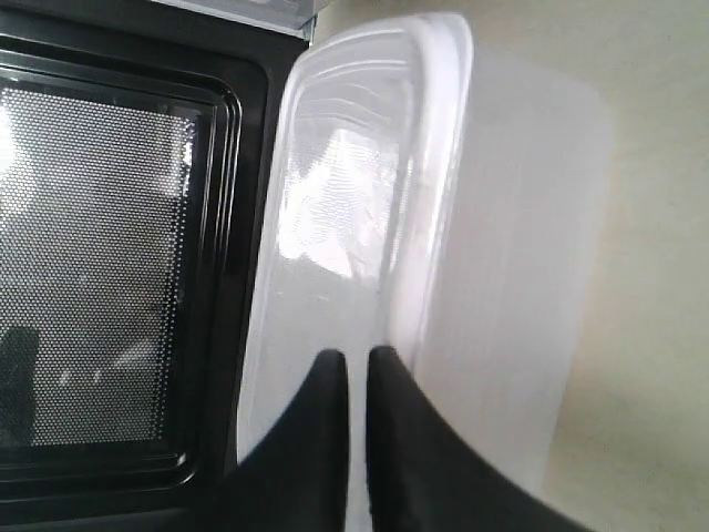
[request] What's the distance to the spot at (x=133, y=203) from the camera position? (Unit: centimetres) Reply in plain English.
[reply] The camera is 34.4 centimeters from the spot at (x=133, y=203).
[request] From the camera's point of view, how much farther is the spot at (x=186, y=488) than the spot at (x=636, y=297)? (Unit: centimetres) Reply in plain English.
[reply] 22.4 centimeters, approximately.
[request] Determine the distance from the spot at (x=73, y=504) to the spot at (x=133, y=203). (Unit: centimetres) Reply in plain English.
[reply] roughly 19.0 centimeters
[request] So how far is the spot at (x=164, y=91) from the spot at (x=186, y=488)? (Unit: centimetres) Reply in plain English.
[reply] Straight line: 25.8 centimeters.
